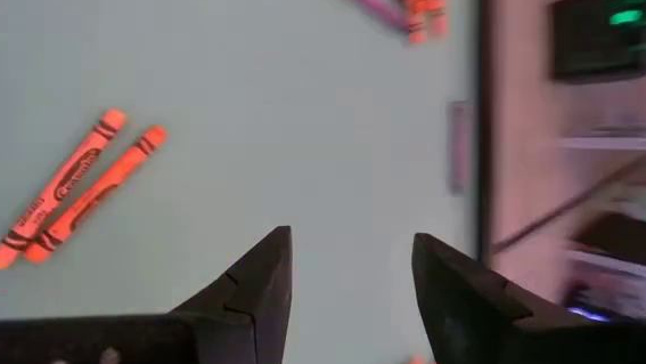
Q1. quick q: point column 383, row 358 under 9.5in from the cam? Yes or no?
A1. no

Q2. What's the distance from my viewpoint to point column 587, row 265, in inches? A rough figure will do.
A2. 91

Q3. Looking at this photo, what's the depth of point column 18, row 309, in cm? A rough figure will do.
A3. 16

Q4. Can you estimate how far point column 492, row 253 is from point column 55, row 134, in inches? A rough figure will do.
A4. 15

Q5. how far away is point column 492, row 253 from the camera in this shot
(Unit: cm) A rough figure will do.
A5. 39

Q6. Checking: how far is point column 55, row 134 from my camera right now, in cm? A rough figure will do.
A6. 16

